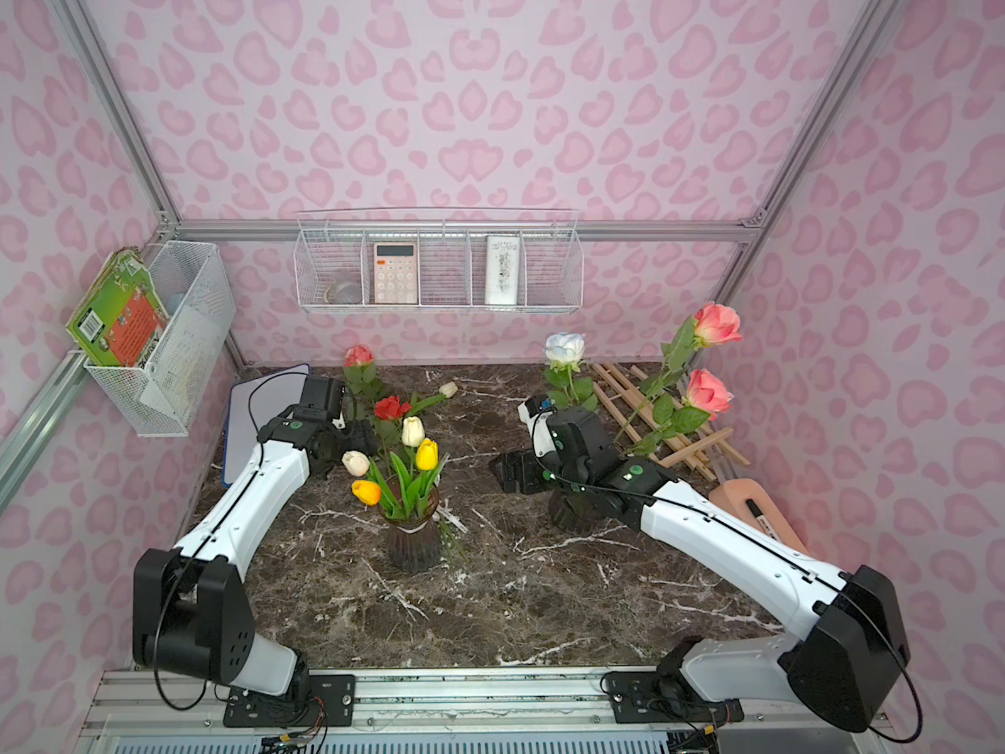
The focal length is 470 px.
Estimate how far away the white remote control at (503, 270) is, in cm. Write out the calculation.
Endpoints: (503, 235), (503, 305)
Actual span ≈ 13.5 cm
Span in the image = 305 - 235 = 70 px
Distance from the camera = focal length * actual span / span in the image = 470 * 13.5 / 70 = 90.6 cm
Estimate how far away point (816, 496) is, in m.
0.871
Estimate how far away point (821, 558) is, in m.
0.865
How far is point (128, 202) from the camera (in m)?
0.851
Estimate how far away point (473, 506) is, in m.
0.971
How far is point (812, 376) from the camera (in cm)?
87.9
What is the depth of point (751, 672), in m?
0.532
